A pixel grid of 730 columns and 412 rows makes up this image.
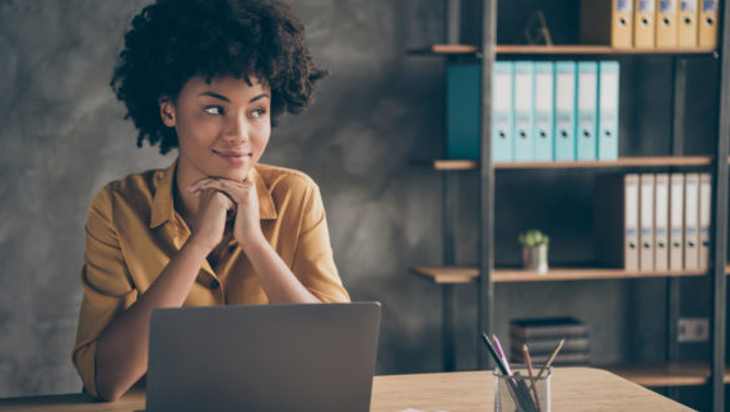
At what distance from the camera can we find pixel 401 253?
3153 mm

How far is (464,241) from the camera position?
320 cm

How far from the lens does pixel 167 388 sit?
3.44ft

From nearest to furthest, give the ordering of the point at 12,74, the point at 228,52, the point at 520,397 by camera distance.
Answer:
the point at 520,397 → the point at 228,52 → the point at 12,74

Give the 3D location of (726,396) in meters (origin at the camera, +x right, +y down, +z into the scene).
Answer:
(1.50, 0.79, 3.30)

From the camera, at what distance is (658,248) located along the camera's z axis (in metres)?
2.91

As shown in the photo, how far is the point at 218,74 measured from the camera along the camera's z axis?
1677mm

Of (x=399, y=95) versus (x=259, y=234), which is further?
(x=399, y=95)

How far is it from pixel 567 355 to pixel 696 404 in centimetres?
80

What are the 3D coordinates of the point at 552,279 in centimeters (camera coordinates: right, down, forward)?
(77, 30, 325)

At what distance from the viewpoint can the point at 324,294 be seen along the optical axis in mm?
1799

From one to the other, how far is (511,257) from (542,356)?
456 millimetres

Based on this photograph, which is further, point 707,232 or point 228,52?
point 707,232

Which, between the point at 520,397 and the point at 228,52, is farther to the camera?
the point at 228,52

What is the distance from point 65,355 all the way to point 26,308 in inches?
8.9

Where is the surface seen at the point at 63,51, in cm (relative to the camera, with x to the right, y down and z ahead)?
(-108, -55, 284)

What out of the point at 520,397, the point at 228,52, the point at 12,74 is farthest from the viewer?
the point at 12,74

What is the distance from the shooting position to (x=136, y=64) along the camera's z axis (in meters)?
1.82

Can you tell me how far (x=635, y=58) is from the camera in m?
3.21

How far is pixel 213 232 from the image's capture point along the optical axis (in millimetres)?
1648

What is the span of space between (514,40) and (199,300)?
190cm

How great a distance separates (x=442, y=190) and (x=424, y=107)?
0.33m

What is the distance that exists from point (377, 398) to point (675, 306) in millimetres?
2186
